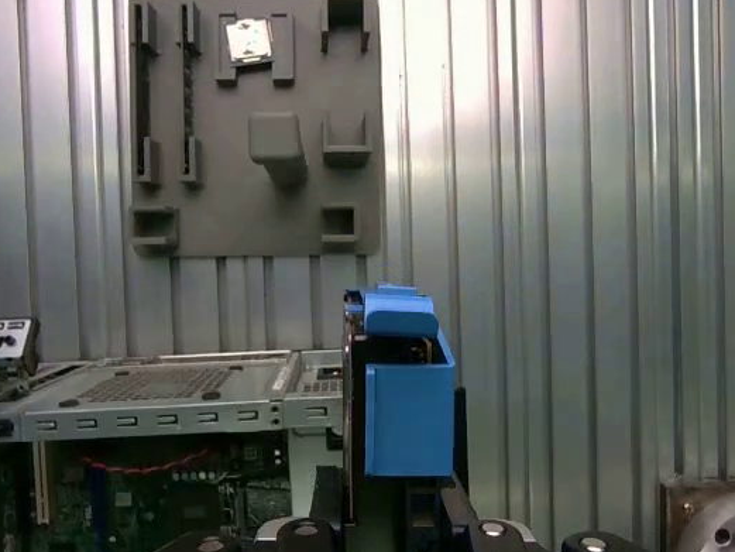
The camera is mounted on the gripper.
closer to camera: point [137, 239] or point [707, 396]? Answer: point [137, 239]
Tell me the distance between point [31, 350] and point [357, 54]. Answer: 33.5 cm
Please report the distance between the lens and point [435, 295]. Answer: 48.4 cm
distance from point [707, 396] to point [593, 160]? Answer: 23.5 cm
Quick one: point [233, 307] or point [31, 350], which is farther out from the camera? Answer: point [233, 307]
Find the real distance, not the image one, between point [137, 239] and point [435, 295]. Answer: 24.7 cm
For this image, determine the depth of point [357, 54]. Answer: 47.1 cm
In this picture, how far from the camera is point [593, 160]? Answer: 49.1 cm
